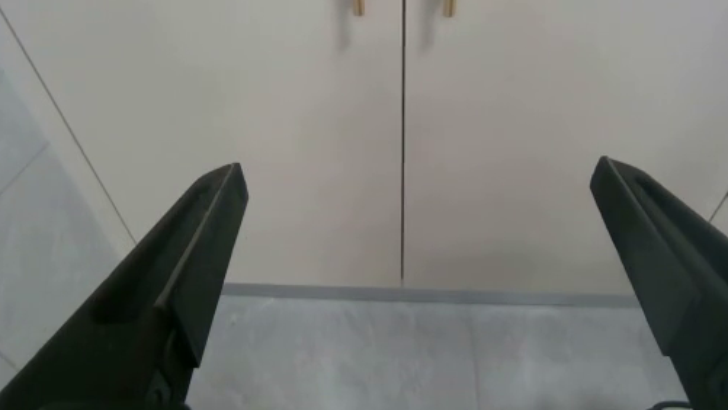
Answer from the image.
Query: Give me the depth of the surface at (378, 128).
[A] 2.147 m [B] 0.515 m [C] 1.051 m
Result: B
Query: If I'm looking through this camera, how far away is the surface at (285, 303)?
[A] 3.250 m [B] 6.444 m [C] 1.640 m [D] 0.827 m
Result: D
Query: What's the distance to the surface at (634, 38) from the camera position?
[A] 0.115 m [B] 0.219 m [C] 0.060 m [D] 0.417 m
Result: D
Query: Quick one: depth of the surface at (670, 127)?
[A] 0.336 m [B] 0.678 m [C] 0.477 m
Result: C
